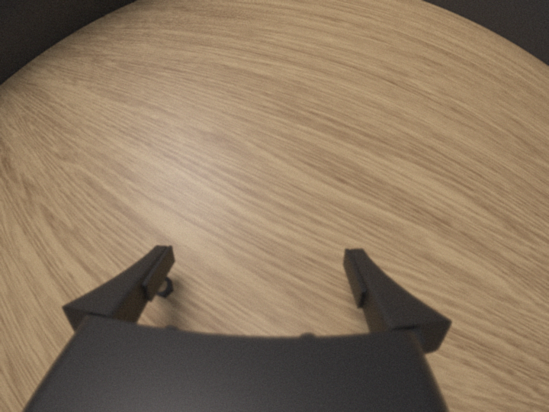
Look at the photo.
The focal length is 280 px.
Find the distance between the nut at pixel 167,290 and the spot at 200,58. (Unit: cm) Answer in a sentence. The segment joining the nut at pixel 167,290 and the spot at 200,58 has a length of 22.7 cm.
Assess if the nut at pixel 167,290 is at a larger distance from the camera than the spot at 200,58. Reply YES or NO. NO
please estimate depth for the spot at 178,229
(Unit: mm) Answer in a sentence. The camera is separated from the spot at 178,229 by 138 mm.
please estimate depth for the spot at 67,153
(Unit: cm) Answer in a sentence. In camera coordinates, the spot at 67,153 has a depth of 17.2 cm.
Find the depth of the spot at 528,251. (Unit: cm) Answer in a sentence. From where the picture was taken, the spot at 528,251 is about 12.8 cm away.
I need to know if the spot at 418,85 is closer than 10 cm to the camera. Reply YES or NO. NO
